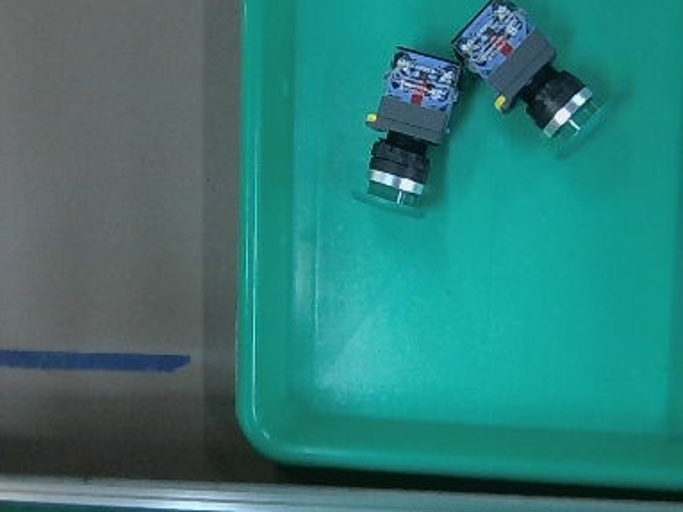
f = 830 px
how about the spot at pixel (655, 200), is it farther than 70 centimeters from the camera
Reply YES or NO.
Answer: NO
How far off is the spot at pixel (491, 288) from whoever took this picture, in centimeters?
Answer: about 42 centimeters
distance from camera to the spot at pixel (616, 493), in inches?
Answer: about 16 inches
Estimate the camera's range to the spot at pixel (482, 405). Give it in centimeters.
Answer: about 43 centimeters
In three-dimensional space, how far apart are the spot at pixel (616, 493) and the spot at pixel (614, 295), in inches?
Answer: about 4 inches
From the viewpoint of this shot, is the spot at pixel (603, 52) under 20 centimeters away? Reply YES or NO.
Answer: NO
